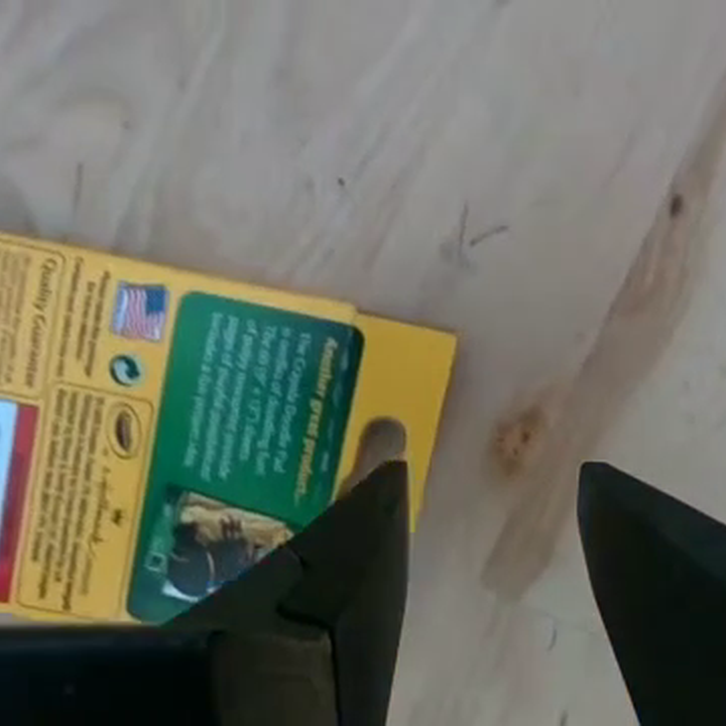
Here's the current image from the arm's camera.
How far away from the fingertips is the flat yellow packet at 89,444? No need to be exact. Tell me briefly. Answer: My estimate: 75 mm.
